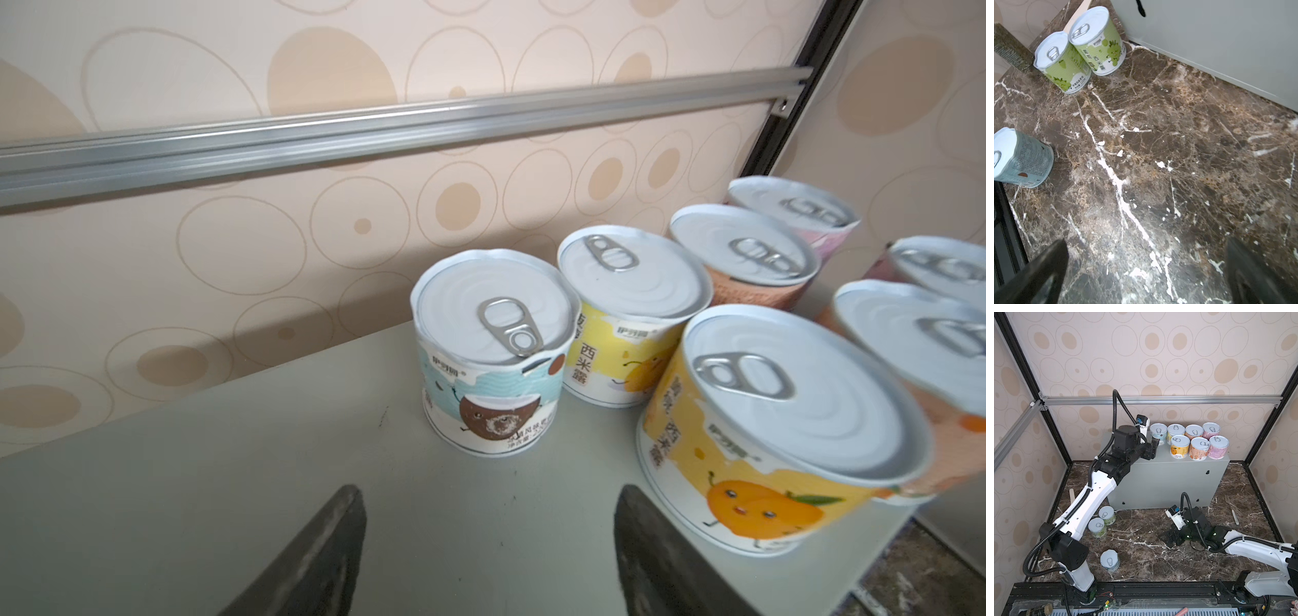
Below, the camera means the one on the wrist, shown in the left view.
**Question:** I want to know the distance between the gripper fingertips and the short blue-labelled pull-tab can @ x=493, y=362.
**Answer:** 1.9 in

